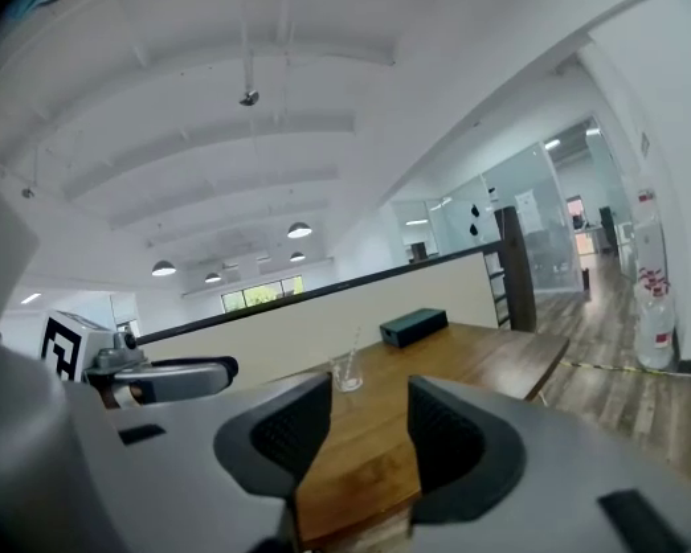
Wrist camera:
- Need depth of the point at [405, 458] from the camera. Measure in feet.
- About 0.8 ft
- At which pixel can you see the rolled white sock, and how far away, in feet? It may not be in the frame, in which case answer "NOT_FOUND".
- NOT_FOUND
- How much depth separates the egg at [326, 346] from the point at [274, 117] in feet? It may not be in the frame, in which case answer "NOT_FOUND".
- NOT_FOUND
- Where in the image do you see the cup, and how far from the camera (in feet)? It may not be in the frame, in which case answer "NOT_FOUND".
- [346, 369], 1.6 ft
